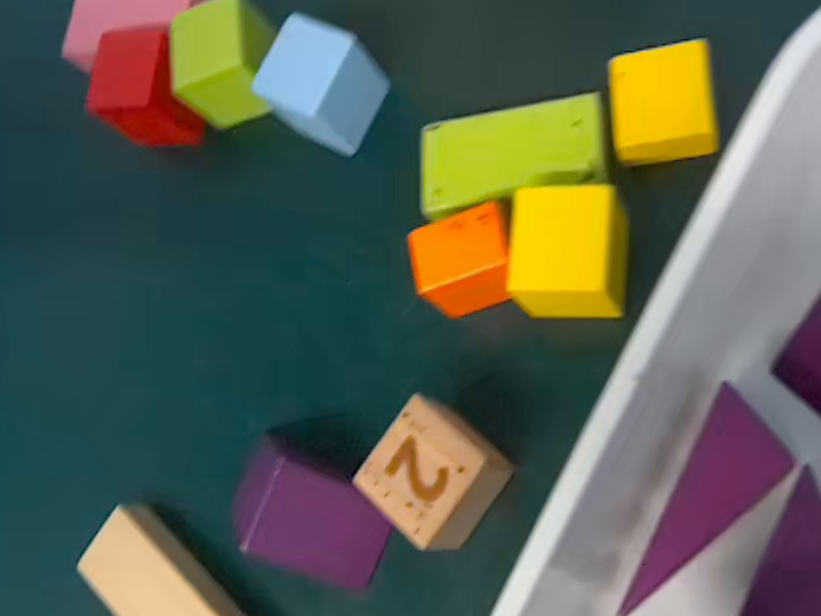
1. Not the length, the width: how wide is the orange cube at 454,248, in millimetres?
around 29 mm
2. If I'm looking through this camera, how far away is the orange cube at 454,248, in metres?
around 0.241 m
